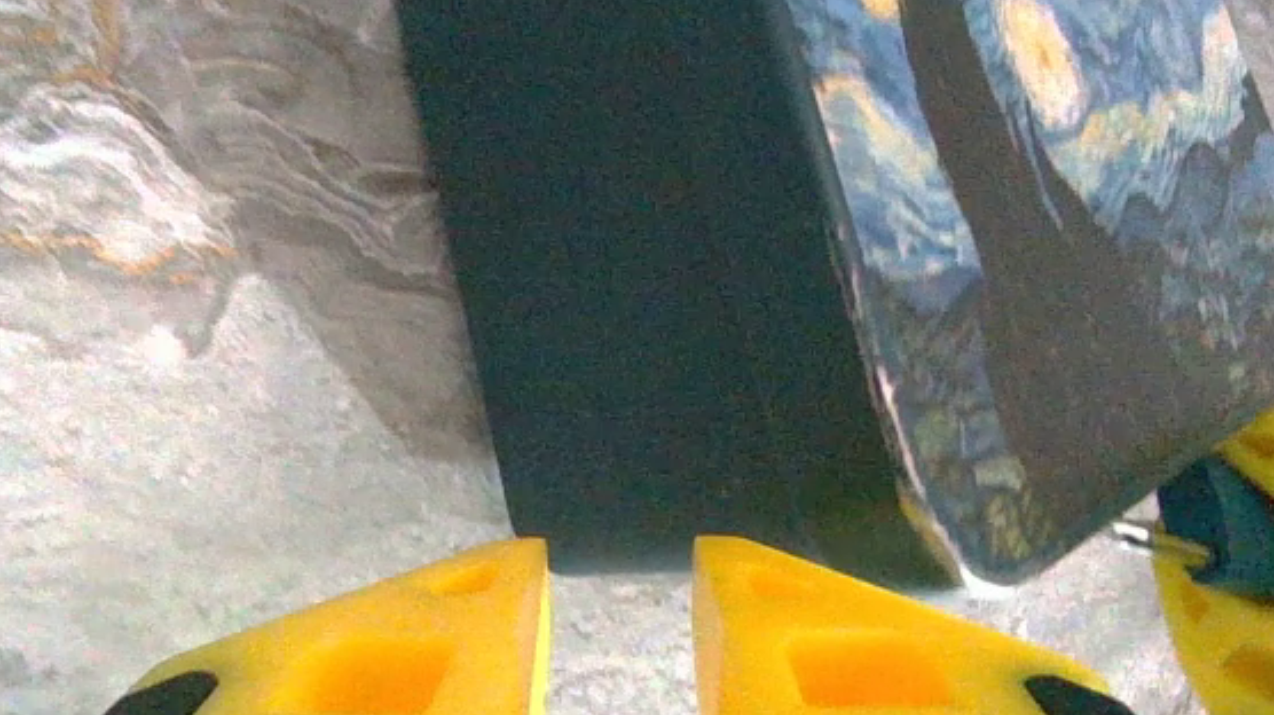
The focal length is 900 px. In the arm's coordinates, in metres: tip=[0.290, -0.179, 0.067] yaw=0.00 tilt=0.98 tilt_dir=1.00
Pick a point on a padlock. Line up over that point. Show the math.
Padlock: pixel (1243, 535)
Spot straight below the gripper: (387, 575)
Offset right in the image ≈ 0.116 m
Offset up in the image ≈ 0.006 m
Image right, in the arm's axes = (cos(yaw), sin(yaw)) = (cos(0.00), sin(0.00)) = (1.000, 0.000)
Image up, in the arm's axes = (-sin(yaw), cos(yaw)) = (0.000, 1.000)
Move = offset right · image right + offset up · image up = 0.116 · (1.000, 0.000) + 0.006 · (0.000, 1.000) = (0.116, 0.006) m
New position = tip + move = (0.290, -0.179) + (0.116, 0.006) = (0.406, -0.173) m
Length of the move = √(0.116² + 0.006²) = 0.116 m
Lined up already (within 0.02 m)? 0.116 ≥ 0.02, so no
